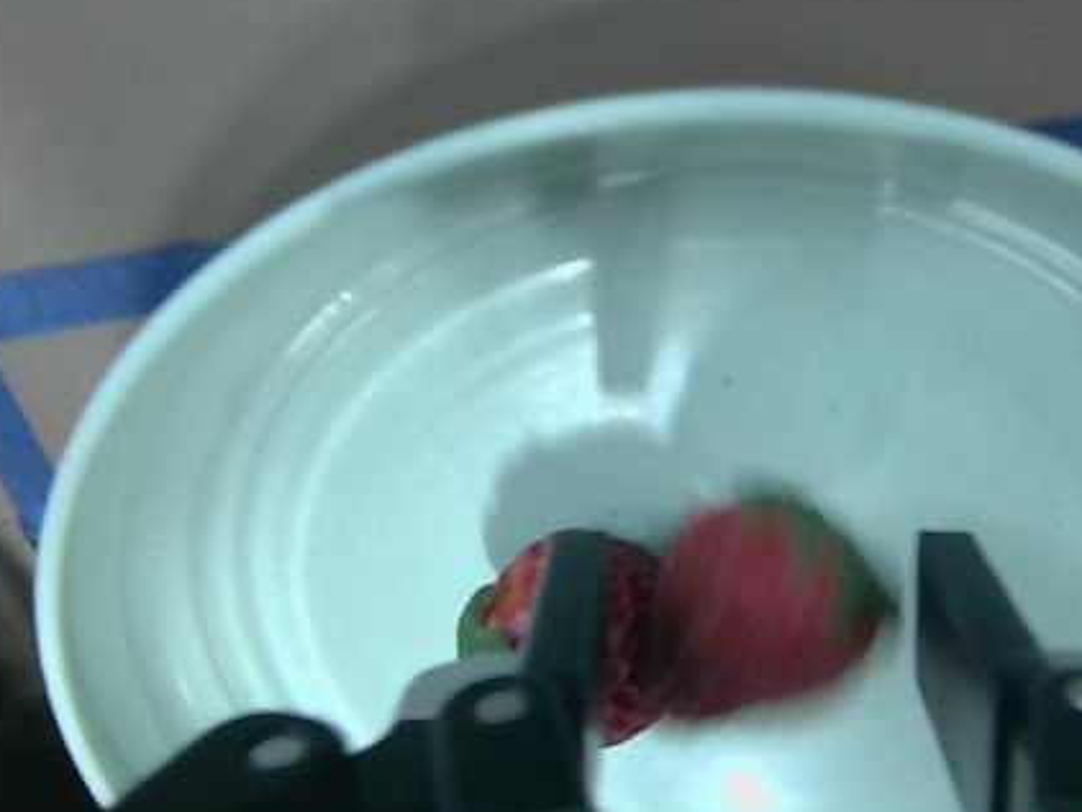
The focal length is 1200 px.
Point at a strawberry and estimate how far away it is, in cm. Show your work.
Position in the image: (770, 605)
Opposite edges: (654, 628), (867, 571)
Apparent size = sqrt((867 - 654)^2 + (628 - 571)^2) = 220 px
Real size ≈ 3.1 cm
Depth = focal length * real size / apparent size = 1200 * 3.1 / 220 = 16.9 cm
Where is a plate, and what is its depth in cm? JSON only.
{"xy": [616, 311], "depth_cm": 15.9}
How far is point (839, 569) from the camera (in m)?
0.165
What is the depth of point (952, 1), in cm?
14.5
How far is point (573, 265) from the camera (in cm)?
15.3
